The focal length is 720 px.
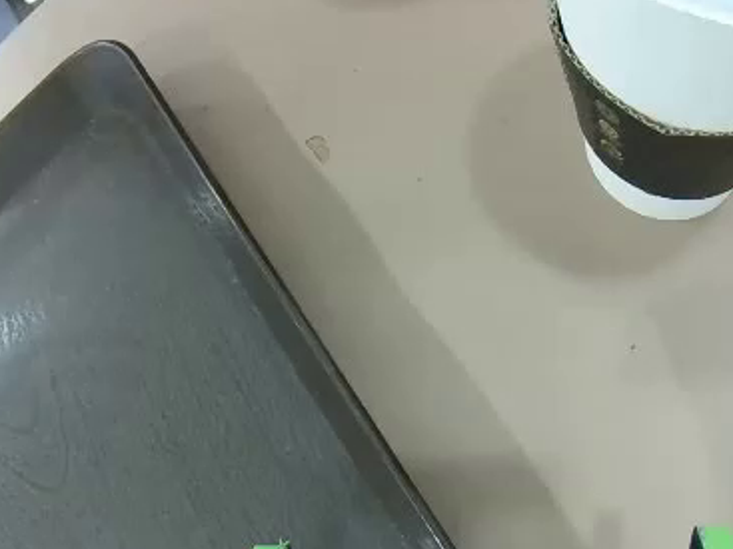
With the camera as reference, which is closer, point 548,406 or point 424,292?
point 548,406

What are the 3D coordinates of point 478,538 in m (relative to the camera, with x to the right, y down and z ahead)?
(0.039, 0.088, 0.232)

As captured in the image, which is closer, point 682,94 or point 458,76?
point 682,94

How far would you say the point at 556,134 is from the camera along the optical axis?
256 mm

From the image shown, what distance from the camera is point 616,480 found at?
0.735ft

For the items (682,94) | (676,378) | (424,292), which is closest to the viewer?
(682,94)

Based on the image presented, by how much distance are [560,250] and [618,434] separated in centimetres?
6.6

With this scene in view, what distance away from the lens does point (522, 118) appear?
261 millimetres

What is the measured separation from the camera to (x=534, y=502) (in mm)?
229

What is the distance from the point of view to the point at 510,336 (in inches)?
9.63

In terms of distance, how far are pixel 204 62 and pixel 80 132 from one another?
0.221 ft

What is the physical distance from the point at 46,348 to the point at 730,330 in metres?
0.273

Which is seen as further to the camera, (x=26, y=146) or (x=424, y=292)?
(x=26, y=146)

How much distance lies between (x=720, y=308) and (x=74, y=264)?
259 mm

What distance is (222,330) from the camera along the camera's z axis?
0.273 metres

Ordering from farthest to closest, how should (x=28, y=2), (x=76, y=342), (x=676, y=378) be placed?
(x=28, y=2) → (x=76, y=342) → (x=676, y=378)

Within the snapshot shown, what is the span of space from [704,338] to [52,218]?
27.4 centimetres

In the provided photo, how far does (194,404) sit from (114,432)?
0.039m

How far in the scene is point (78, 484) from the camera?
0.274m

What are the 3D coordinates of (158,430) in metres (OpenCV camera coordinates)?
(-0.081, 0.060, 0.270)

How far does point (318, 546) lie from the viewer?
24.3 centimetres

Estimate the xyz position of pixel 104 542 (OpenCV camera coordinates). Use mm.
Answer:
(-105, 107, 264)

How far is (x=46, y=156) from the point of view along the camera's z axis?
0.316 meters
